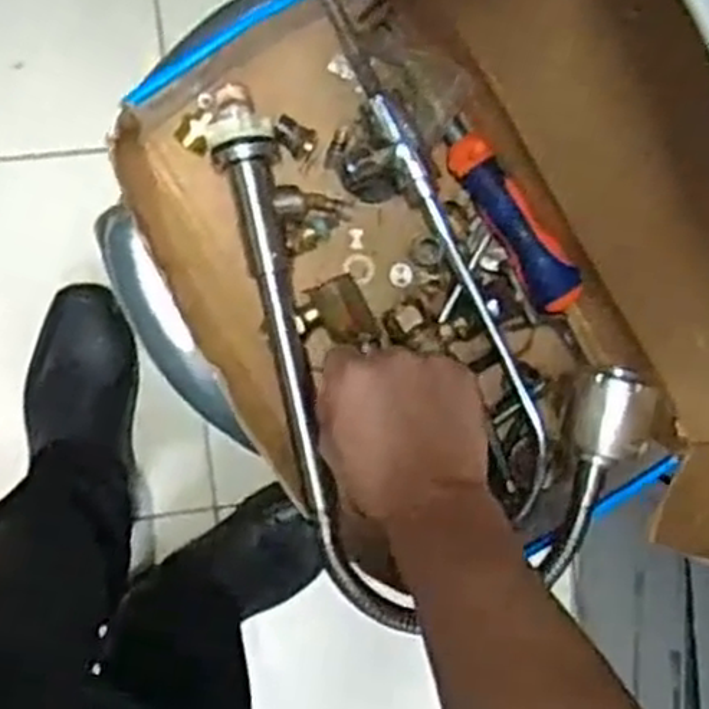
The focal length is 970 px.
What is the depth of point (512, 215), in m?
0.569
